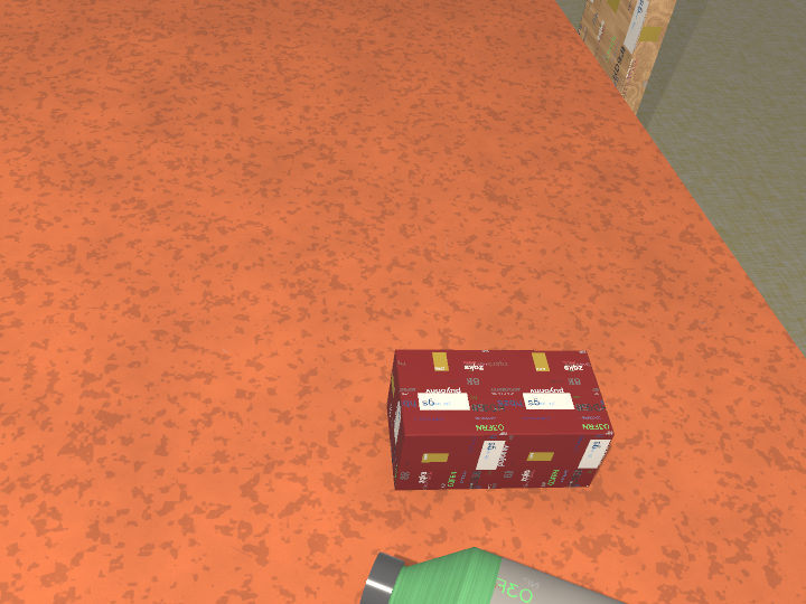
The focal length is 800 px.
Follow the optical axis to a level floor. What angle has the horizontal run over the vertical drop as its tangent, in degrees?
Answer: 46
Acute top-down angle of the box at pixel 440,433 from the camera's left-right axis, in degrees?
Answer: 5
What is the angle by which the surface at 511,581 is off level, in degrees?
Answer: 17
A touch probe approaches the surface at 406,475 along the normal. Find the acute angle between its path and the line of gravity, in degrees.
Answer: 90
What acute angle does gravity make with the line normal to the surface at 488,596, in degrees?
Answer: 4
